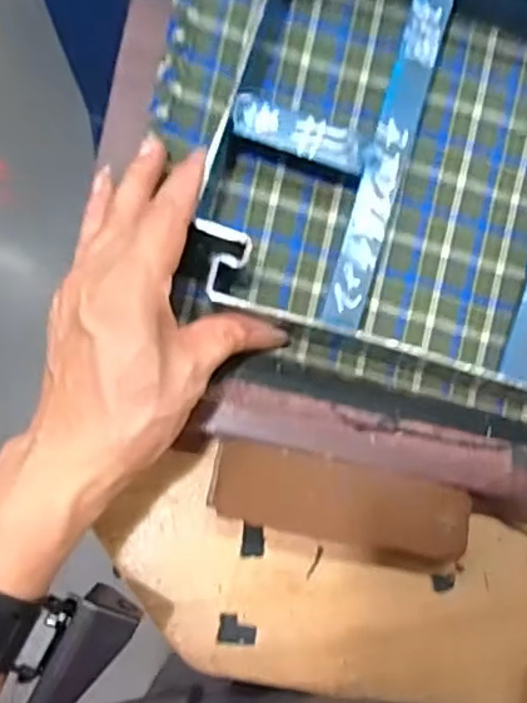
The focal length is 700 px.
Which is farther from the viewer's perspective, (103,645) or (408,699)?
(408,699)

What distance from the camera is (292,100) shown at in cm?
40.2

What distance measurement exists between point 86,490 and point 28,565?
0.133ft

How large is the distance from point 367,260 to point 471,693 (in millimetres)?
260

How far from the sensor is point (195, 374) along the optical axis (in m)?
0.339

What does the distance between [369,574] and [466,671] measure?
84 millimetres

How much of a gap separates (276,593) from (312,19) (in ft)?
1.036

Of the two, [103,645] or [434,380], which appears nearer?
[103,645]

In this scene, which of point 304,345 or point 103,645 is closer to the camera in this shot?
point 103,645

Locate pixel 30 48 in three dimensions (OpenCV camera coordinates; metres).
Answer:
(-0.456, -0.583, 1.586)

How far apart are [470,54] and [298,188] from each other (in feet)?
0.399

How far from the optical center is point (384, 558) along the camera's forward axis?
1.310 ft

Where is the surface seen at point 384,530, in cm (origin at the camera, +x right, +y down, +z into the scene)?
(6.8, 10.1, 37.8)

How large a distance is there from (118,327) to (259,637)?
20.0 centimetres

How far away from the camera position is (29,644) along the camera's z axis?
1.043 ft

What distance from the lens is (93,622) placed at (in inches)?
12.68

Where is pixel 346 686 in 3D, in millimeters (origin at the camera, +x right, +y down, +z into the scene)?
(48, 198, 385)

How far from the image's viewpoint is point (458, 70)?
1.339 feet

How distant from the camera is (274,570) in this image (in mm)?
398

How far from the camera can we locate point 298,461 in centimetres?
38.3

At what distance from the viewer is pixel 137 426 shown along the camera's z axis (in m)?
0.322
